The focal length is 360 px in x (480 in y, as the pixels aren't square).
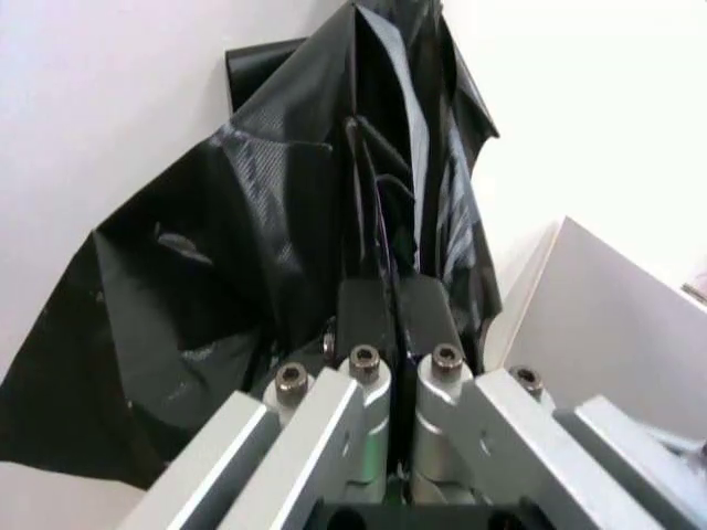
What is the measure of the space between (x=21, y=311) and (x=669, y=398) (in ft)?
2.167

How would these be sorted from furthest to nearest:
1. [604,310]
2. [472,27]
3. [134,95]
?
[604,310] > [472,27] > [134,95]

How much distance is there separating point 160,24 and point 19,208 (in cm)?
13.5

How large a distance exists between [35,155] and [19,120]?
0.017 m

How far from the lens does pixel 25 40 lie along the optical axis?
211 millimetres

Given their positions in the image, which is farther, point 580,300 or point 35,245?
point 580,300

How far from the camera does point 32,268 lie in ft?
0.851

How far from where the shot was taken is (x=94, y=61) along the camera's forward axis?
22.8 cm

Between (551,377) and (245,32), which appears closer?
(245,32)

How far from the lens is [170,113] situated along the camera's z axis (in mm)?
258

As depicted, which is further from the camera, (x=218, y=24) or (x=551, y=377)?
(x=551, y=377)

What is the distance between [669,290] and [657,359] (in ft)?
0.214

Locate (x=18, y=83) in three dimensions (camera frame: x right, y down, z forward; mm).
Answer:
(-204, -84, 217)

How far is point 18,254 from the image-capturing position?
25.2cm

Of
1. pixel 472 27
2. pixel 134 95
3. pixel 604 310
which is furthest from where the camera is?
pixel 604 310

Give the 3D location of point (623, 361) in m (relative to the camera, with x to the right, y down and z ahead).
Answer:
(0.360, 0.094, 0.471)

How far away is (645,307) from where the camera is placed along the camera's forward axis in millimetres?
448

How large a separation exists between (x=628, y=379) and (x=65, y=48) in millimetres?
631

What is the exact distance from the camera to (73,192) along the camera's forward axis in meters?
0.251

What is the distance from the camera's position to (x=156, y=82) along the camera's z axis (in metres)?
0.247

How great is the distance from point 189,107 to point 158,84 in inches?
0.88

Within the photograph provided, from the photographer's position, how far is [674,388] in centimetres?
42.5

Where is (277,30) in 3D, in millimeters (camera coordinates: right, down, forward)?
(-55, -133, 267)
